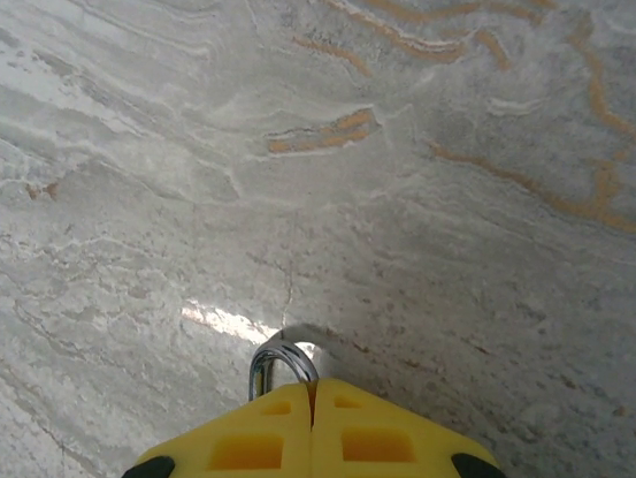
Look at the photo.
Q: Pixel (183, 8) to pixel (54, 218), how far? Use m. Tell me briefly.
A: roughly 0.066 m
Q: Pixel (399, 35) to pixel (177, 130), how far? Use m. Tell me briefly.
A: roughly 0.054 m
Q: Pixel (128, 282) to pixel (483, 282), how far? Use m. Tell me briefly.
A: roughly 0.086 m
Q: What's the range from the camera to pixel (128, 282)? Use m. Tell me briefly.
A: Somewhere near 0.115 m.
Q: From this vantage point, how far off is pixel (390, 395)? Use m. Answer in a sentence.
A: The depth is 0.097 m.
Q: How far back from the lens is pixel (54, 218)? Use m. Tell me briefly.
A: Depth: 0.120 m.
